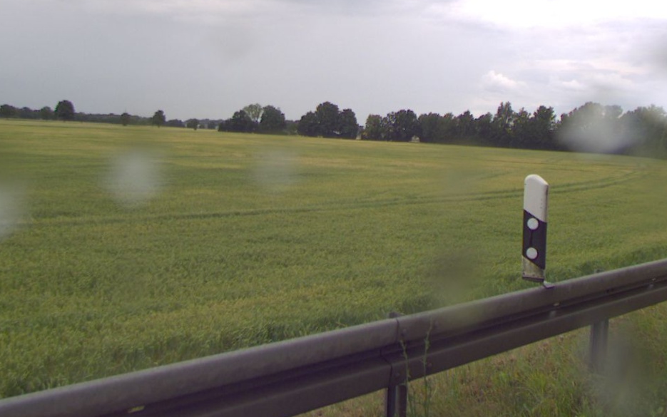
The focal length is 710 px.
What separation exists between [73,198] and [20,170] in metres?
14.1

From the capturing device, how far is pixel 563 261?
51.0ft

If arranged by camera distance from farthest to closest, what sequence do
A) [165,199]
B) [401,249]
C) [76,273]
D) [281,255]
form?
[165,199], [401,249], [281,255], [76,273]

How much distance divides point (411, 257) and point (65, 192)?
17.9 metres

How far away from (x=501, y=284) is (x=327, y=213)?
13642 millimetres

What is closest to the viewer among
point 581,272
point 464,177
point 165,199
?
point 581,272

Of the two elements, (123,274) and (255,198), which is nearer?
(123,274)

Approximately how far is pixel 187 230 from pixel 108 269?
6432mm

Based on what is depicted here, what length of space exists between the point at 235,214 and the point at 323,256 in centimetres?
797

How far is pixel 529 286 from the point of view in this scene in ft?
41.7

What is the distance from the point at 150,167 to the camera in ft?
154

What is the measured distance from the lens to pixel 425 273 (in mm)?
14226

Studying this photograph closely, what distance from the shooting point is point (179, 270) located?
45.2ft

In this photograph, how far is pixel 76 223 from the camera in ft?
64.5

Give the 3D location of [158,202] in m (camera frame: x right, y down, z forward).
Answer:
(-6.47, -0.24, 25.90)

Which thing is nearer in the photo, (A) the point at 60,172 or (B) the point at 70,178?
(B) the point at 70,178

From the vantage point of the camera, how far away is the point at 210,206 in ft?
85.1

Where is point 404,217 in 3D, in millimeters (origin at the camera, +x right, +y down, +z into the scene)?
(2539, 284, 25529)

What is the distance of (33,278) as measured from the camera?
12.2 m

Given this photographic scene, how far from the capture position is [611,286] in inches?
610

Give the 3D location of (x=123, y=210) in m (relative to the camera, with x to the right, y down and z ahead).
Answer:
(-6.92, 0.06, 23.21)

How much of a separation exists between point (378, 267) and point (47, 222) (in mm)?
10248

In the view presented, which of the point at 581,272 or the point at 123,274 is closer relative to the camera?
the point at 123,274
